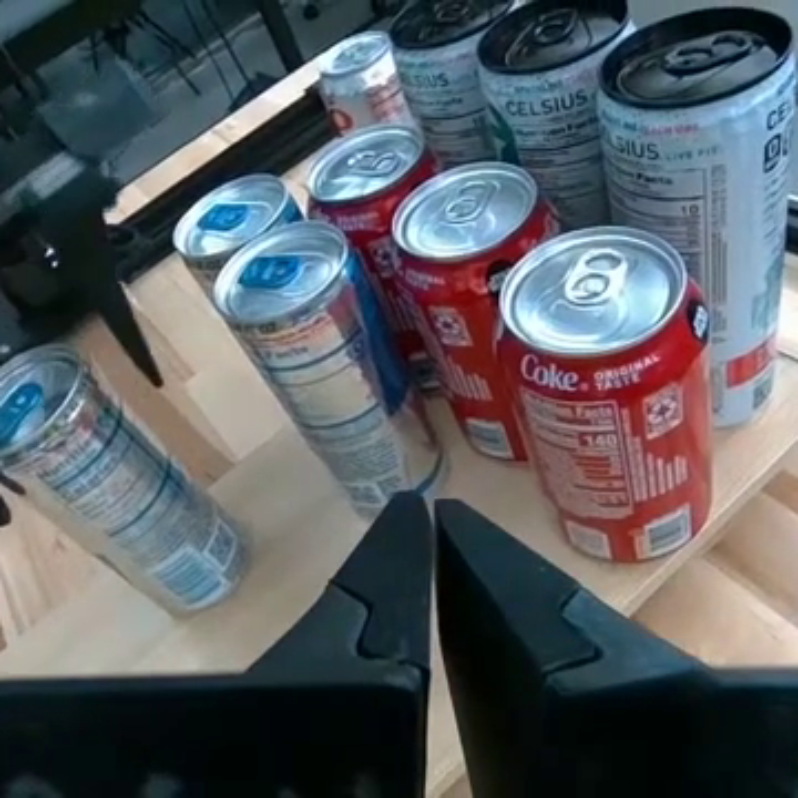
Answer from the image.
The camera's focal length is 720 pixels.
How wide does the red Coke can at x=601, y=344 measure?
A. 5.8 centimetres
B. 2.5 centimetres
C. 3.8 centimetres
A. 5.8 centimetres
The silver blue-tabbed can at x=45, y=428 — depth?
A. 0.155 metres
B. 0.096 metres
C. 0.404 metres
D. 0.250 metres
D. 0.250 metres
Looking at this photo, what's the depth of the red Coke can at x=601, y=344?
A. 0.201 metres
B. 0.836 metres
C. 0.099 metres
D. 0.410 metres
A. 0.201 metres
